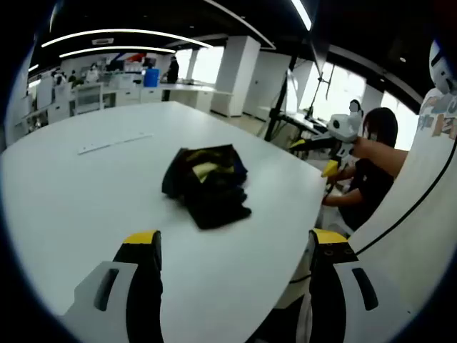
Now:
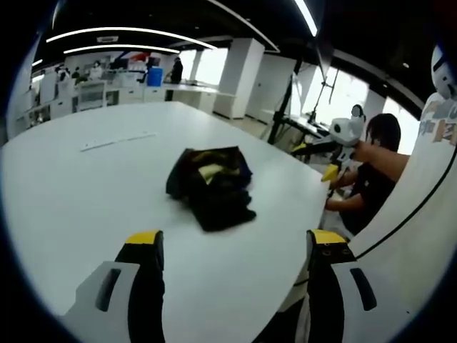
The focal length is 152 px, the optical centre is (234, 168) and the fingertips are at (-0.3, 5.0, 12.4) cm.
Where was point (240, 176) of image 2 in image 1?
[235, 173]
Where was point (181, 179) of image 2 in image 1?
[175, 179]
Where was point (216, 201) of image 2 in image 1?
[210, 199]
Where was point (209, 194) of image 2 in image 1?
[204, 192]
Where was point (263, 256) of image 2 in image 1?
[259, 253]
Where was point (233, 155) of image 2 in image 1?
[228, 153]
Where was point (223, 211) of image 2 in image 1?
[218, 208]
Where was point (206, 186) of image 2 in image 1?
[200, 185]
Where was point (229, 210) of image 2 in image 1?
[224, 208]
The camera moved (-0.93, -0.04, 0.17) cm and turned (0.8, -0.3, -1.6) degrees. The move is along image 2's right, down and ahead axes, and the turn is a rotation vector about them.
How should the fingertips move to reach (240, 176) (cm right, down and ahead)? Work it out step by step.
Match in image 1: (235, 173)
Lens distortion: small
Corrected for the turn = (235, 173) rotated by (-0.8, 0.3, 1.6) degrees = (236, 175)
Disparity in x = 236 − 240 = -4 px, too small to triangulate
Depth by eye ≈ 33.2 cm
Right of the camera = (x − centre x) × depth / focal length = (240 − 234) × 33.2 / 152 = 1.3 cm
Down from the camera = (y − centre y) × depth / focal length = (176 − 168) × 33.2 / 152 = 1.7 cm
Offset = (right, down, depth) − fingertips = (1.3, 1.7, 33.2) − (-0.3, 5.0, 12.4) = (1.6, -3.3, 20.8) cm
Would closing now pinch that exact spot? no
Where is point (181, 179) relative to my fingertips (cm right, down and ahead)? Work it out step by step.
Match in image 1: (175, 179)
Lens distortion: small
Corrected for the turn = (175, 179) rotated by (-0.8, 0.3, 1.6) degrees = (176, 179)
Disparity in x = 176 − 181 = -5 px, too small to triangulate
Depth by eye ≈ 24.6 cm
Right of the camera ≈ -9.0 cm
Down from the camera ≈ 2.0 cm
Offset = (right, down, depth) − fingertips = (-9.0, 2.0, 24.6) − (-0.3, 5.0, 12.4) = (-8.7, -3.0, 12.2) cm
Would closing now pinch that exact spot? no
